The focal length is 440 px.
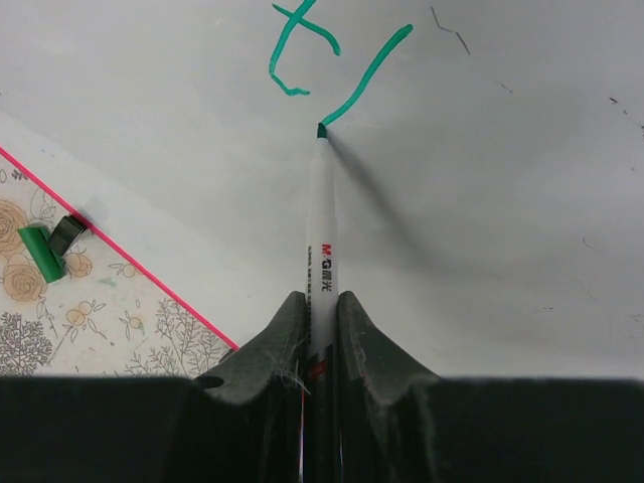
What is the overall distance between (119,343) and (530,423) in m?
0.339

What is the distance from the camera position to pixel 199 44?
0.514 feet

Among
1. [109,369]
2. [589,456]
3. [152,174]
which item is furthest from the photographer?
[109,369]

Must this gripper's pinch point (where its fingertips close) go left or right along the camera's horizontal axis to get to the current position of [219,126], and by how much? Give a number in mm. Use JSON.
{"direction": "left", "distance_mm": 42}

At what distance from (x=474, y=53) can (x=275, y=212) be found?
0.108 m

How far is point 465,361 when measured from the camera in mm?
205

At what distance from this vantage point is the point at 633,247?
0.444 feet

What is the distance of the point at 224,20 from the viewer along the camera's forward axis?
146 mm

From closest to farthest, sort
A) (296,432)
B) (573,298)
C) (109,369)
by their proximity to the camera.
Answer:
(296,432)
(573,298)
(109,369)

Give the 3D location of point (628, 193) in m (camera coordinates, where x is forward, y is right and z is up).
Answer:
(0.126, 0.090, 0.014)

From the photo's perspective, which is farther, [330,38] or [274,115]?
[274,115]

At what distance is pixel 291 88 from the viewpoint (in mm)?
152

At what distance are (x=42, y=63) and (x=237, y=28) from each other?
119 millimetres

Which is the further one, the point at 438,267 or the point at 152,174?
the point at 152,174

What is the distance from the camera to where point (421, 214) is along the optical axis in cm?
16.2

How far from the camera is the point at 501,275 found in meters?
0.165

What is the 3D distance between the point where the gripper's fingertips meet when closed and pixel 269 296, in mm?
103

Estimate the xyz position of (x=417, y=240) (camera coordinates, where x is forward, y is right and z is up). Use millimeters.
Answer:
(171, 37, 0)

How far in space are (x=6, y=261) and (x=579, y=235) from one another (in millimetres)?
348

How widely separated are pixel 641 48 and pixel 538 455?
0.114 m

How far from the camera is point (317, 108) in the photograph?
15.2 centimetres

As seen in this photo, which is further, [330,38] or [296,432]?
[330,38]

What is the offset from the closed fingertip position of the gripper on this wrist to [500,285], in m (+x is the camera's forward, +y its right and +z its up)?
(0.019, 0.069, 0.003)

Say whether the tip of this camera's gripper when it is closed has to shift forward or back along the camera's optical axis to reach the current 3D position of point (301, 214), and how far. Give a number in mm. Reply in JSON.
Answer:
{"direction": "forward", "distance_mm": 41}

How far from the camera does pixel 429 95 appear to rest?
13.3 centimetres

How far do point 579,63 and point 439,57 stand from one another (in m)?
0.036

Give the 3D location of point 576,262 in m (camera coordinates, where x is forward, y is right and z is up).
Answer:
(0.147, 0.087, -0.007)
